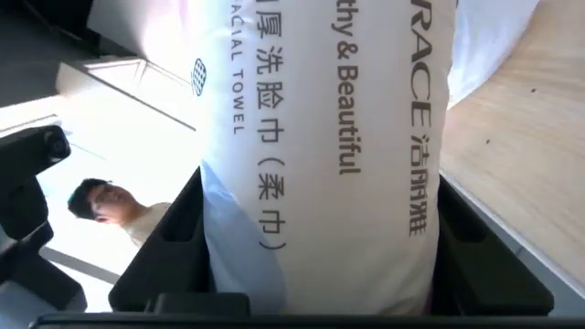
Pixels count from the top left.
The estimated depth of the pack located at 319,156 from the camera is 7.2 centimeters.
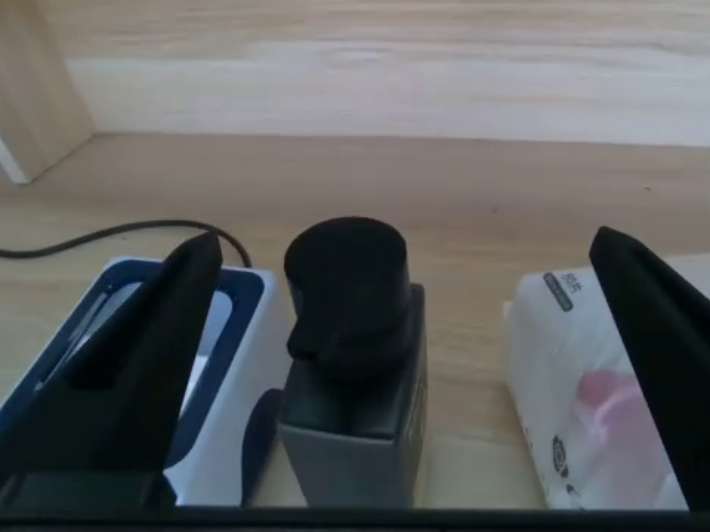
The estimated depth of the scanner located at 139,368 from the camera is 8.3 centimeters.
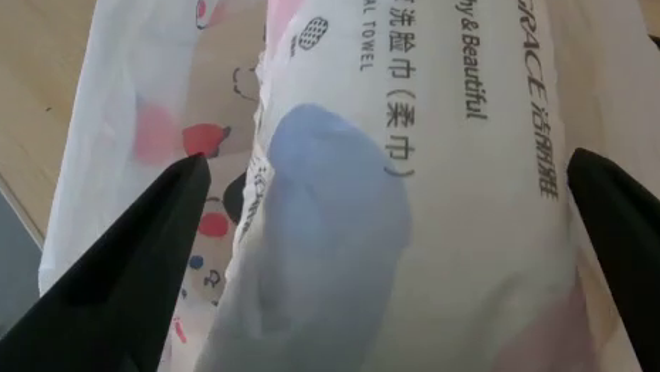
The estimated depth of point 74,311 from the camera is 7.6 centimeters.
